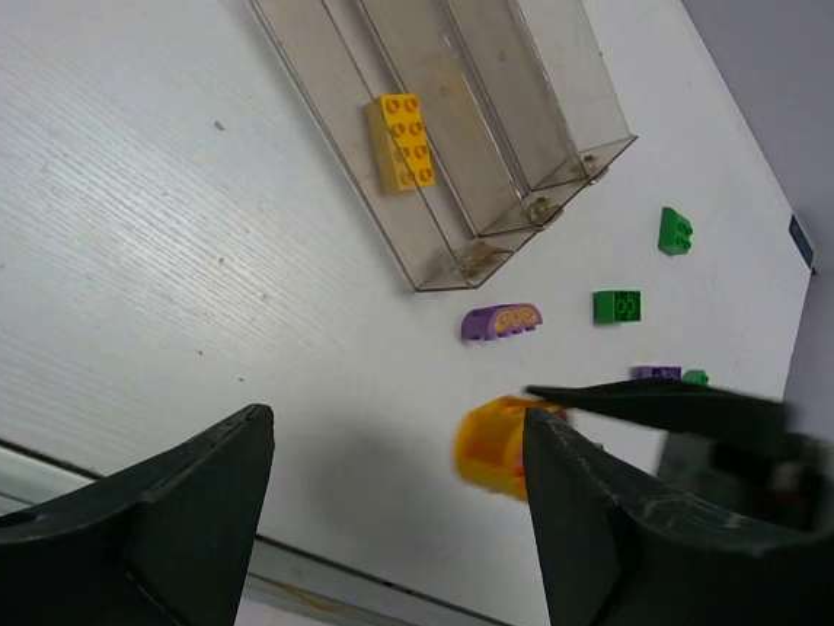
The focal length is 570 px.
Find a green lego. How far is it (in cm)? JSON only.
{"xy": [674, 229], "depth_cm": 62.7}
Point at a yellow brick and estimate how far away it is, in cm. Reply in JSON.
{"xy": [395, 120], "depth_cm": 39.1}
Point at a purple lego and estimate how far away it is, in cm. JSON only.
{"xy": [495, 321], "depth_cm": 44.1}
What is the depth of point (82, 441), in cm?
30.2
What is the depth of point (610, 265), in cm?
58.2
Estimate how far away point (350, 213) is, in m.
0.397
